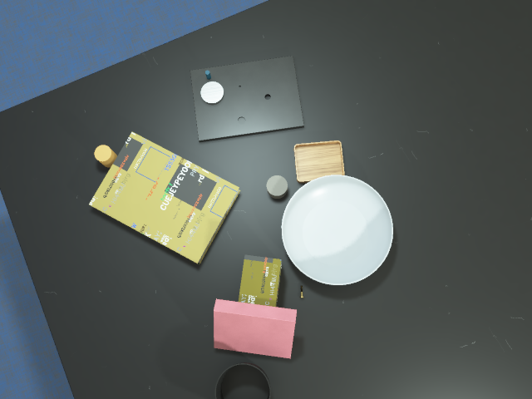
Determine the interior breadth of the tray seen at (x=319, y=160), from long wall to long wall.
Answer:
about 2.6 inches
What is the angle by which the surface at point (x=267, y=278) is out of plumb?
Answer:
about 90°
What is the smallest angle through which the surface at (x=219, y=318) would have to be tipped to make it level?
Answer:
about 54°
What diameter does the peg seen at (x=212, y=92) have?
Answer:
about 1.6 inches
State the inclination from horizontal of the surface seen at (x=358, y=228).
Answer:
about 0°
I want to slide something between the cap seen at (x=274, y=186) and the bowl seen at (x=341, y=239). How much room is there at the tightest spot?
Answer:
about 0.8 inches
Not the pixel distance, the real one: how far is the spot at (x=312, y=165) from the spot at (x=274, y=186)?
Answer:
about 3.3 inches
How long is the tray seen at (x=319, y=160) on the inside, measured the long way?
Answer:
about 3.2 inches
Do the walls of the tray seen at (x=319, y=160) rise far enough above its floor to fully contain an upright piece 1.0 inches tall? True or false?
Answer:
false
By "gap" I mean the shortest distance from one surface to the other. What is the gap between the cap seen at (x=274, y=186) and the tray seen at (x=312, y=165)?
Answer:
about 0.8 inches
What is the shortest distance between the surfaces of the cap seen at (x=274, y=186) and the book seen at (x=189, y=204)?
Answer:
about 1.9 inches
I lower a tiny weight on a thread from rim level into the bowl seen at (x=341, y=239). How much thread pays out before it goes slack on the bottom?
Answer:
about 1.7 inches
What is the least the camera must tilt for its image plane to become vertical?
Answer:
about 79°
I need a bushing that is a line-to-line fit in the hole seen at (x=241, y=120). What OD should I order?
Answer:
about 0.6 inches
